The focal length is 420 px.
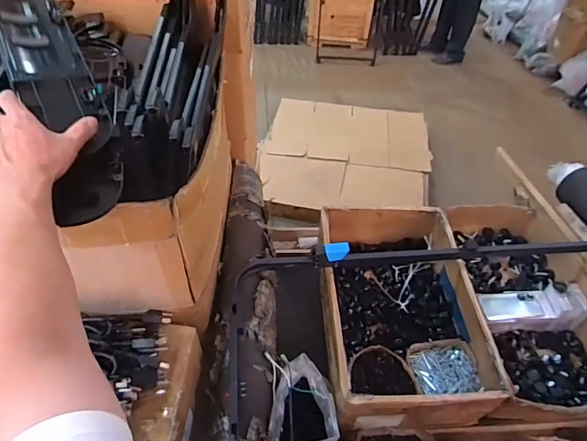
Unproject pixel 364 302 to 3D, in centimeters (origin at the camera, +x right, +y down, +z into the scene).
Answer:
(19.2, 22.2, 111.1)

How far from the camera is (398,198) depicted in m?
2.336

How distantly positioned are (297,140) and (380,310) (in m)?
1.637

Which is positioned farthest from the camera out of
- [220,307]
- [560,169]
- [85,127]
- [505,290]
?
[560,169]

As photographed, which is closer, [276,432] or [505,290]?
[276,432]

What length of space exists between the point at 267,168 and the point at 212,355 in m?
1.616

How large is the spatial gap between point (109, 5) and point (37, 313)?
2.598 ft

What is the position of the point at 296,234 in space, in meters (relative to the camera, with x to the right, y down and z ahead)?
(0.011, 0.045, 1.336)

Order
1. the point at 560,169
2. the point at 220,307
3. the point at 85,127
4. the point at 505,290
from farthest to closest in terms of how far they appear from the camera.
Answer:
1. the point at 560,169
2. the point at 505,290
3. the point at 220,307
4. the point at 85,127

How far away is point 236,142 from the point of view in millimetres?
1167

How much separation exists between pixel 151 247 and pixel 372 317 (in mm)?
639

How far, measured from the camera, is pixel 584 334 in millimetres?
1020

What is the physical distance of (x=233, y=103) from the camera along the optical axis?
108.9 cm

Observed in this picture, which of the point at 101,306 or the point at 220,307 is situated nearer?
the point at 101,306

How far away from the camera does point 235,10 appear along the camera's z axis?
36.86 inches

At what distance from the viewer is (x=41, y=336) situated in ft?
1.174

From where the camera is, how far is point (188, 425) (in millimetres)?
781

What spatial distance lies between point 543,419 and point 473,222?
0.591 meters

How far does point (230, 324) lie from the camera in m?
0.853

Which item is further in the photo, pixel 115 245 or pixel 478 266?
pixel 478 266

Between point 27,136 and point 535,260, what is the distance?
124.7cm

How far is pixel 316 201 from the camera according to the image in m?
2.267

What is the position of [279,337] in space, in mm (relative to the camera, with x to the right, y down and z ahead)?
(-37, 309, 1094)
